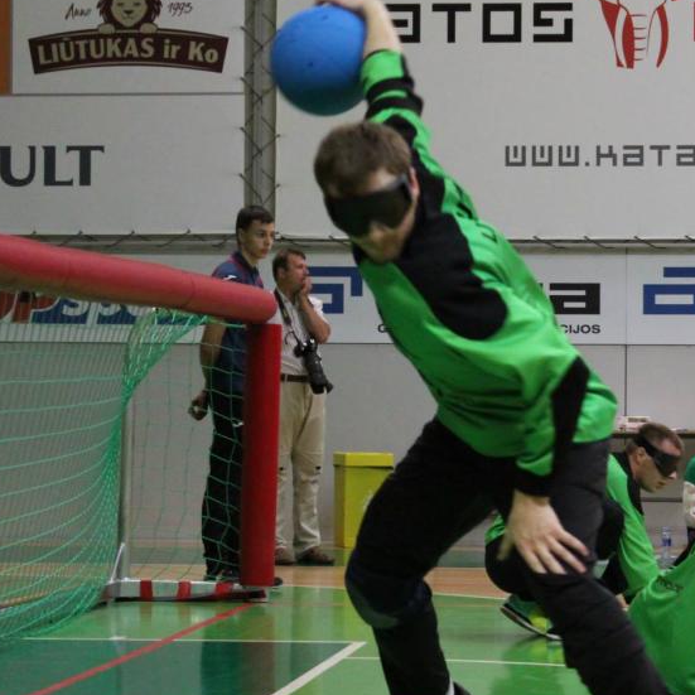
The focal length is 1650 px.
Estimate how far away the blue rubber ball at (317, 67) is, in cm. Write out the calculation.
Edges: (317, 4), (317, 116)
Physical span: about 28.1 cm
Span in the image = 116 - 4 = 112 px
Distance from the camera = focal length * physical span / span in the image = 1650 * 28.1 / 112 = 414.0 cm
